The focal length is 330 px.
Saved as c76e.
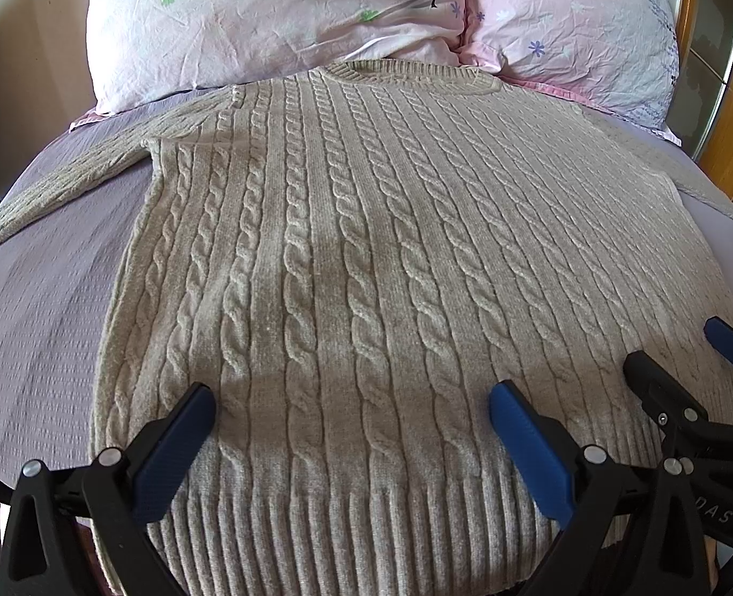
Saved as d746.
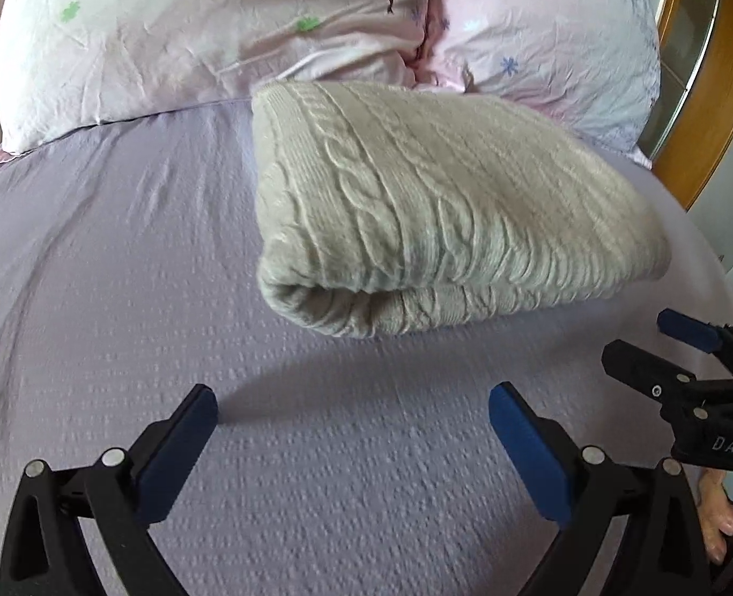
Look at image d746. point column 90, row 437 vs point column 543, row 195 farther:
Point column 543, row 195
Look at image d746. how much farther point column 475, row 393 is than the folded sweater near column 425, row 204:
2.6 cm
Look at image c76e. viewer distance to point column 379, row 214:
17.3 cm
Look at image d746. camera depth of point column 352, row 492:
9.9 cm
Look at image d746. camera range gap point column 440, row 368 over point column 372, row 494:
3.4 cm
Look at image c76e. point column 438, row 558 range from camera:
8.2 cm
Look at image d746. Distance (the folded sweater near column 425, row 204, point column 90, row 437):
15.5 cm
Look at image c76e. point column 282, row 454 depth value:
10.1 cm
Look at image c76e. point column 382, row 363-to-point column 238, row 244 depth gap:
3.3 cm
